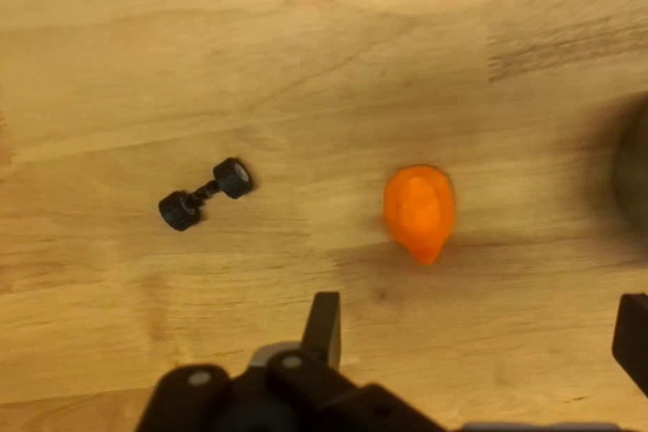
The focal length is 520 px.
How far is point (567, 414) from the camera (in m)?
0.33
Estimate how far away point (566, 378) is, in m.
0.32
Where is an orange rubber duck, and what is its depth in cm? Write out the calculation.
Position in the image: (417, 188)
Opposite edges: (419, 165), (419, 262)
Apparent size = 262 - 165 = 97 px
Actual size: about 5.1 cm
Distance from the camera = focal length * actual size / apparent size = 520 * 5.1 / 97 = 27.3 cm
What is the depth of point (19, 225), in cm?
30.8
